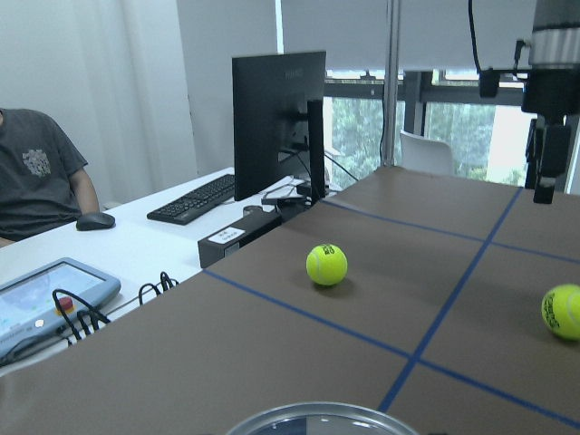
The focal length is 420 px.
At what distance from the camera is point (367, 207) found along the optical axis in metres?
1.026

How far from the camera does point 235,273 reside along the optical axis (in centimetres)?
75.0

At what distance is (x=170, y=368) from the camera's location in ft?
1.752

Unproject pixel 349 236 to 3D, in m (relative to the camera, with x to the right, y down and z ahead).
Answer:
(0.124, 0.035, 0.877)

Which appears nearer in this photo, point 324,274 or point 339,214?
point 324,274

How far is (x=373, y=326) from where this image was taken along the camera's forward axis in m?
0.600

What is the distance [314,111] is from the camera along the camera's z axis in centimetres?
111.1

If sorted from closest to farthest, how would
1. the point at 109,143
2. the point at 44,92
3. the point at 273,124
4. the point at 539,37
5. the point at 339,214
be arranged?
the point at 539,37 < the point at 339,214 < the point at 273,124 < the point at 44,92 < the point at 109,143

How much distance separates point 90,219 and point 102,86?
4.928ft

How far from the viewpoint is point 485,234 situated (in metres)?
0.868

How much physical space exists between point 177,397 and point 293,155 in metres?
0.828

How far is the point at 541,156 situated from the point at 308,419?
1.399 ft

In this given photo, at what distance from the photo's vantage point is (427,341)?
569 mm

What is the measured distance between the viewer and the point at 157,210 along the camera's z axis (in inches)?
50.57

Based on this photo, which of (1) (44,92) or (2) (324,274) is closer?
(2) (324,274)

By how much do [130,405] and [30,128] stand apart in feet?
4.535

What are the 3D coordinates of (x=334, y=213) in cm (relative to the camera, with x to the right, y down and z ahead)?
(10.6, -1.4, 99.4)

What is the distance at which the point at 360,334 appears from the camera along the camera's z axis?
0.585 metres

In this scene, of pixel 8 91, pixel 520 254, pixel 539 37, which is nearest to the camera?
pixel 539 37

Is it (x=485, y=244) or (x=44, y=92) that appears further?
(x=44, y=92)

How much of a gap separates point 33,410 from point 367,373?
1.281 ft

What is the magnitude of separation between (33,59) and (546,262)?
2469 mm

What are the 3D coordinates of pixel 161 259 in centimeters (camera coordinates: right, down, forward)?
(-31.0, 9.8, 101.8)
